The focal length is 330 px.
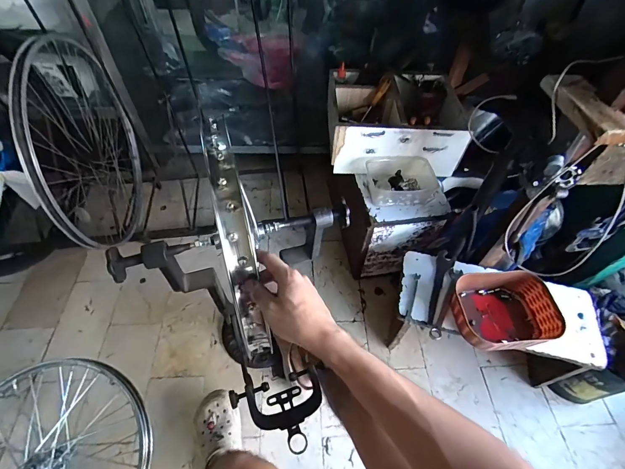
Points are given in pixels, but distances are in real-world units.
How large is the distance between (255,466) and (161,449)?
53.4 centimetres

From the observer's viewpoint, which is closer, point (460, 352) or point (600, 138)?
point (600, 138)

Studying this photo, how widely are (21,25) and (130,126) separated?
36.6cm

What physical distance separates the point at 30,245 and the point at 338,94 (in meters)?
1.04

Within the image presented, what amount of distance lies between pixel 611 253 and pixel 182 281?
1030 mm

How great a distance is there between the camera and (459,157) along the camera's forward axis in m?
0.91

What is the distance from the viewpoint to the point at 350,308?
40.37 inches

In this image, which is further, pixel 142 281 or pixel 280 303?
pixel 142 281

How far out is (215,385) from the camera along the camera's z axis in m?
0.88

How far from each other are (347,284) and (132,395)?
65.2cm

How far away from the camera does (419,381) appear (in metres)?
0.91

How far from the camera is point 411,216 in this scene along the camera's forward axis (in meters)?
0.87

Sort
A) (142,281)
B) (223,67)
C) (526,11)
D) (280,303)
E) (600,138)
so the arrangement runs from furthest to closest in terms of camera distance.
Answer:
(223,67), (142,281), (526,11), (600,138), (280,303)

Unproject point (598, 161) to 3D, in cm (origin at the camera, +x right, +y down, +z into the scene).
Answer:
(47.9, -12.3, 55.7)

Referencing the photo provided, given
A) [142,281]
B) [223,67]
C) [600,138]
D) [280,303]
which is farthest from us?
[223,67]

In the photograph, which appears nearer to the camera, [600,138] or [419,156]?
[600,138]

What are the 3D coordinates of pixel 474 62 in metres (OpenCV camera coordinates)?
(0.468, -0.496, 0.958)

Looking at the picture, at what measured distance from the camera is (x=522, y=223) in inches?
26.95

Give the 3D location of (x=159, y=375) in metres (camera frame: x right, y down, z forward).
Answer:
(-0.410, 0.377, 0.888)

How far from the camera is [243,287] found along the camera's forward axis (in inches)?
16.45

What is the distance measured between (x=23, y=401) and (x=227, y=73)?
1.23 metres

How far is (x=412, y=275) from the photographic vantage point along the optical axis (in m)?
0.83

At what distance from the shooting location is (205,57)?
1296 millimetres
